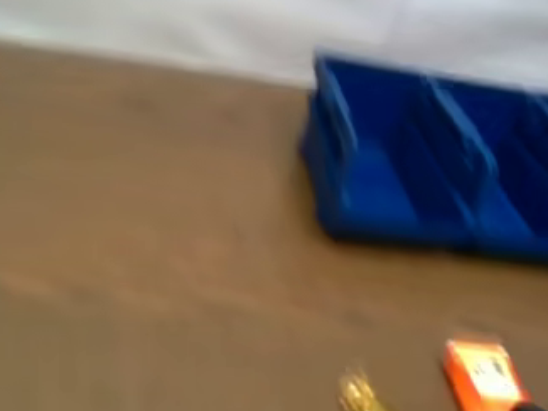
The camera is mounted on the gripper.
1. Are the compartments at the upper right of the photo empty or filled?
The visible compartments appear to be empty.
2. Which is the more distant of the point at (x=236, y=182) and the orange pack @ (x=479, y=394)?
the point at (x=236, y=182)
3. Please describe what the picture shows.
The blurry picture shows a blue divided container on a brown surface, with a white backdrop behind it and an orange item and a gold-coloured item along the bottom edge.
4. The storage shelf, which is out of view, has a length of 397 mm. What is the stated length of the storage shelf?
The stated length of the storage shelf is 397 mm.
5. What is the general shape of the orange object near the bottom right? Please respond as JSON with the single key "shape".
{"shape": "rectangular"}
